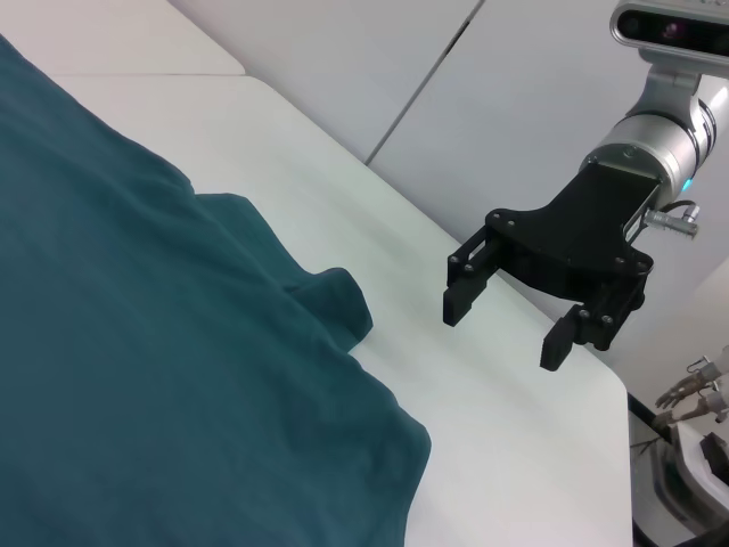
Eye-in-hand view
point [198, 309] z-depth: 43.0 cm.
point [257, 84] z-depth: 83.8 cm.
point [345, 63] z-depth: 83.0 cm.
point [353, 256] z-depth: 62.7 cm.
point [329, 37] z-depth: 82.6 cm.
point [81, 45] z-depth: 62.7 cm.
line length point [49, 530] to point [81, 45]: 48.6 cm.
